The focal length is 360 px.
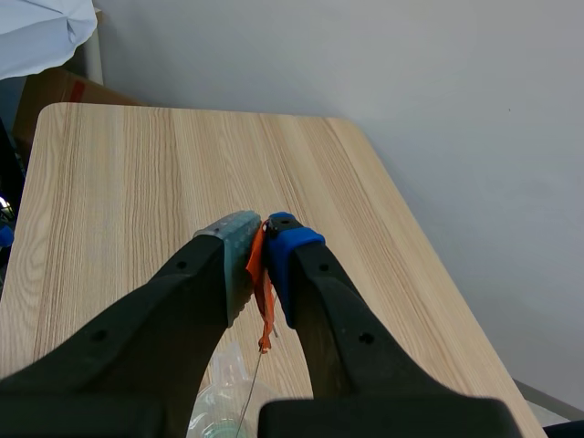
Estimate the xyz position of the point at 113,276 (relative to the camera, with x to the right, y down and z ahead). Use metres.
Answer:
(-0.221, 0.072, 0.426)

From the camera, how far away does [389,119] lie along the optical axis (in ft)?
2.52

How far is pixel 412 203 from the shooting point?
2.928 ft

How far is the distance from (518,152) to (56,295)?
82.7cm

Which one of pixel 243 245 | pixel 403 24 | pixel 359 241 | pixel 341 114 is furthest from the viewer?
pixel 341 114

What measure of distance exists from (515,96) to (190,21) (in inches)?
26.46

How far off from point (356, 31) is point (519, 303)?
2.815 ft

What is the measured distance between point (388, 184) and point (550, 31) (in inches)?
14.23

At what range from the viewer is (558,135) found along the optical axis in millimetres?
681

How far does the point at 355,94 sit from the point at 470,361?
1.789 ft

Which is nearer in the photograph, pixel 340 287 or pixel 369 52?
pixel 340 287

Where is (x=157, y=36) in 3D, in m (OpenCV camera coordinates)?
(-0.319, -0.412, 0.804)

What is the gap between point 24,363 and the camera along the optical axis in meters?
0.35

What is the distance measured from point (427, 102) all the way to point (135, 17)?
0.67 m

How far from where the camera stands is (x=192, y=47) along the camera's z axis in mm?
796

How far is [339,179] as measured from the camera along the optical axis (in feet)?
2.16

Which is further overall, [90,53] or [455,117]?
[90,53]

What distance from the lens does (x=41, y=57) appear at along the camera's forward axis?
2.065ft

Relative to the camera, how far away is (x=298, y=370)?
0.42 meters

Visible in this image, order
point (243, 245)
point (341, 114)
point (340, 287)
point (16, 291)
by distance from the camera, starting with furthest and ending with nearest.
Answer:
1. point (341, 114)
2. point (16, 291)
3. point (243, 245)
4. point (340, 287)

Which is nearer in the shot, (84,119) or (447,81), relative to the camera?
(84,119)

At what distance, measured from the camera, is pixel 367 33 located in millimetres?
669

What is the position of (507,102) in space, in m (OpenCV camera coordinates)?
(0.400, -0.218, 0.672)
